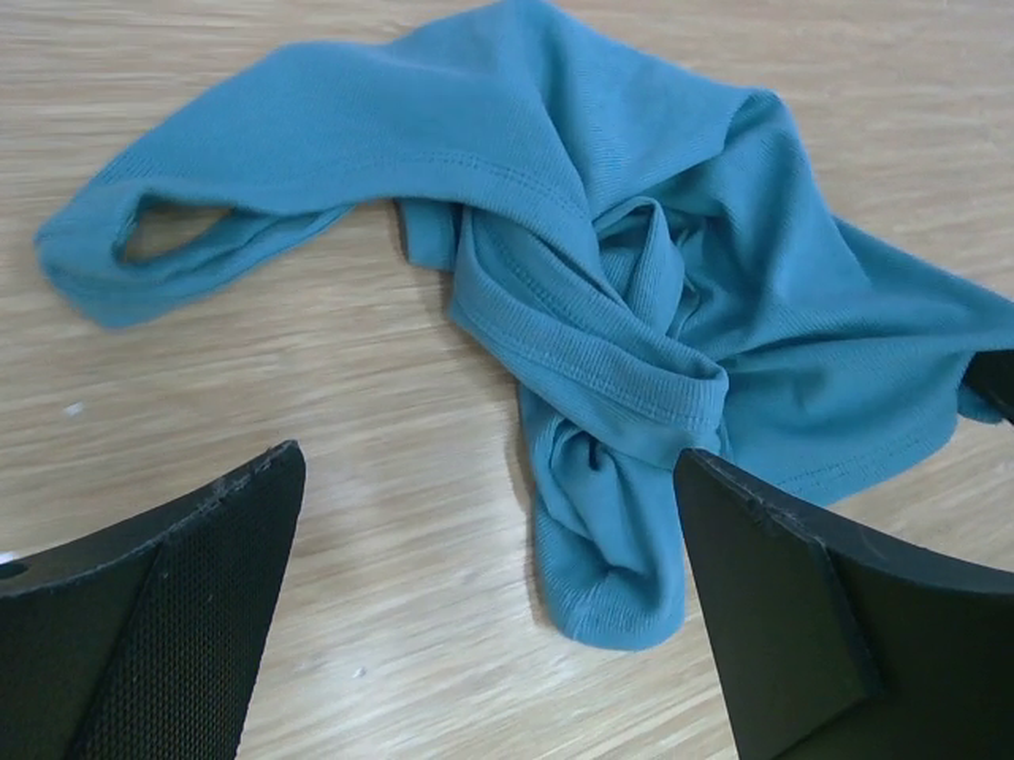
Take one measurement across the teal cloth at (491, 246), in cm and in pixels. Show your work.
True size ≈ 28.4 cm
Endpoints: (236, 76), (857, 490)
Size in the image = √((857 − 236)² + (490 − 76)²) = 746 px
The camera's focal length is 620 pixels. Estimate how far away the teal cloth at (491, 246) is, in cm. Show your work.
Distance = focal length × true size ÷ size in the image = 620 × 28.4 ÷ 746 = 23.6 cm
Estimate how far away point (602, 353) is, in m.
0.230
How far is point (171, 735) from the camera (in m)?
0.088
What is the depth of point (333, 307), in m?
0.244
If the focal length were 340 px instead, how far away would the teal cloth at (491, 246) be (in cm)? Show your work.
Distance = focal length × true size ÷ size in the image = 340 × 28.4 ÷ 746 = 12.9 cm
